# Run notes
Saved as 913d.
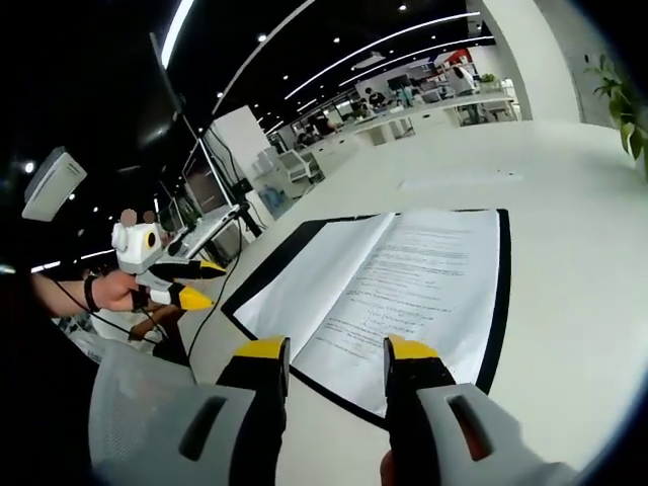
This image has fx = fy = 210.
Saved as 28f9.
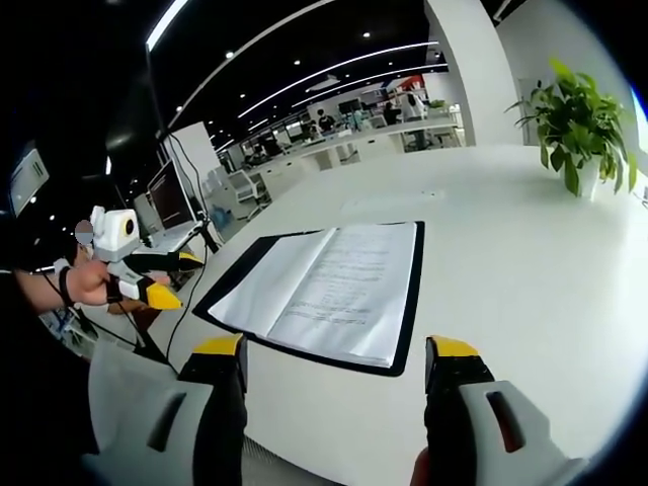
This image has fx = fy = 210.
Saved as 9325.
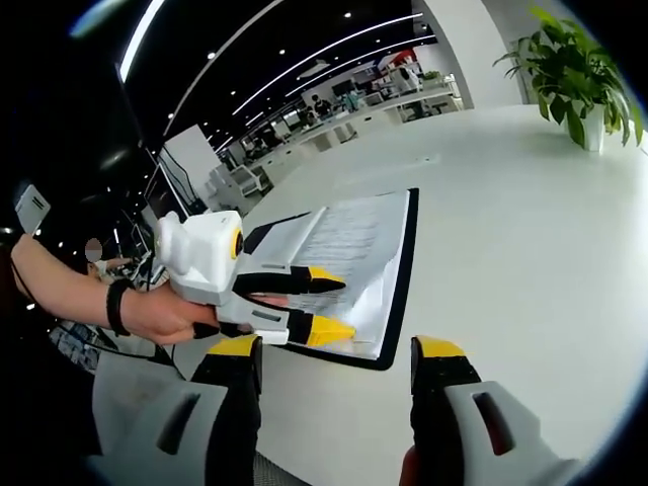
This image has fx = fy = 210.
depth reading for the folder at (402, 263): 25 centimetres
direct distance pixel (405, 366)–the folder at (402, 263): 13 centimetres
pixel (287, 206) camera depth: 64 centimetres
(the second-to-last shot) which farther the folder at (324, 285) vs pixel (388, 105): Pixel (388, 105)
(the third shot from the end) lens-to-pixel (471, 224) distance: 26 centimetres
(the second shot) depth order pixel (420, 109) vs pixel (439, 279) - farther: Pixel (420, 109)
